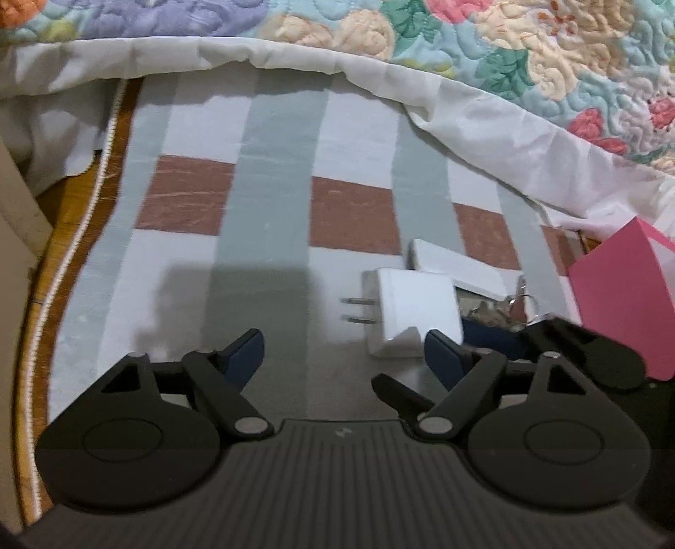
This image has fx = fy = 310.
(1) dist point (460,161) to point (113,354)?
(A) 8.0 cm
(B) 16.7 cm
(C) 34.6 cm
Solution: C
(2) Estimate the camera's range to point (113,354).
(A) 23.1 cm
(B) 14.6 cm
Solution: B
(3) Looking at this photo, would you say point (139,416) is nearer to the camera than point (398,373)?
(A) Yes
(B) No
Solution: A
